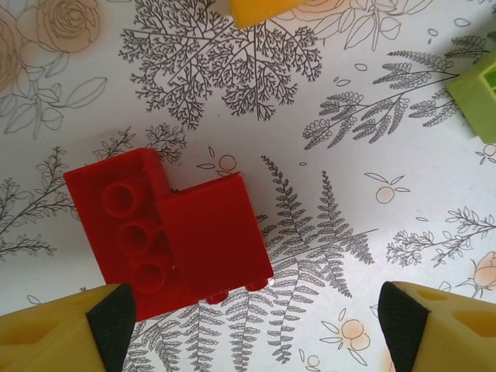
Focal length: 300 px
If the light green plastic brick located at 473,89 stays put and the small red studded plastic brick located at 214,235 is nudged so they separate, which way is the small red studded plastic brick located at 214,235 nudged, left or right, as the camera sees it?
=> left
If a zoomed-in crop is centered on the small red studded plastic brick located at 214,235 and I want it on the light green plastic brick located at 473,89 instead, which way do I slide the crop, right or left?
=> right
